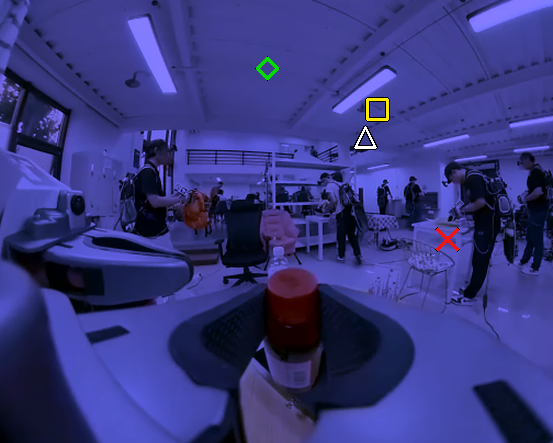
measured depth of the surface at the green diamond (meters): 1.74
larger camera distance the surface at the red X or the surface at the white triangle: surface at the white triangle
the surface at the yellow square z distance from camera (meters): 2.16
